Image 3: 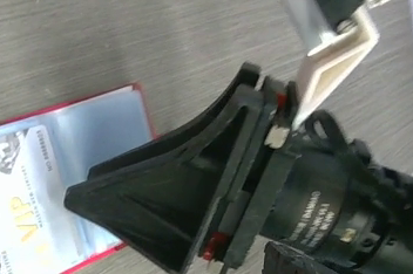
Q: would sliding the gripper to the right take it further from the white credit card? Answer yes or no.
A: yes
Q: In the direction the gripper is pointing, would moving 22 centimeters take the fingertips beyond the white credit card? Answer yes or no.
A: yes
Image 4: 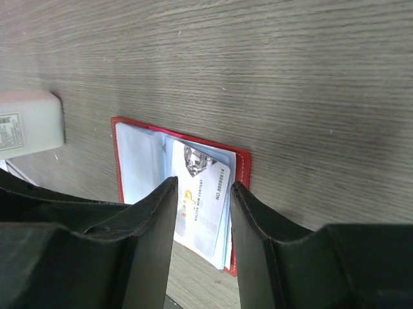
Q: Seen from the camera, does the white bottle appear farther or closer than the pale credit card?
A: farther
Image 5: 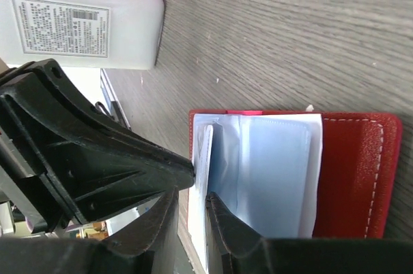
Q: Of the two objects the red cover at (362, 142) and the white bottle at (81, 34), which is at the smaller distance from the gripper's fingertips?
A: the red cover
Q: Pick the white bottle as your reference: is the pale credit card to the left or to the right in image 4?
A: right
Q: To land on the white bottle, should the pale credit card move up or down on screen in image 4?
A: up
